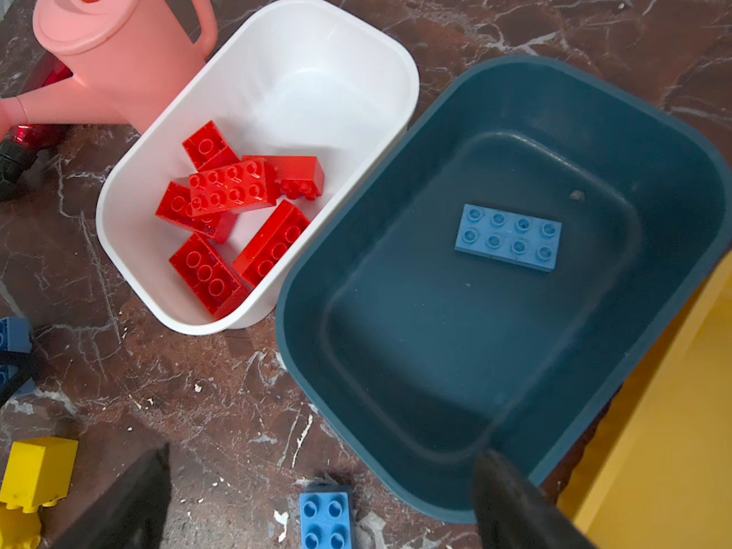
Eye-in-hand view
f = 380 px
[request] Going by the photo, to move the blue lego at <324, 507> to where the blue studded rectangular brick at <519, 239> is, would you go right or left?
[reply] right
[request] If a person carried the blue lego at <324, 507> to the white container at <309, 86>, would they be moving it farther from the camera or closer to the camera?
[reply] farther
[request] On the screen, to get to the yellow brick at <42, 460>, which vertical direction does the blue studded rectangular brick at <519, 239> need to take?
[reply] down
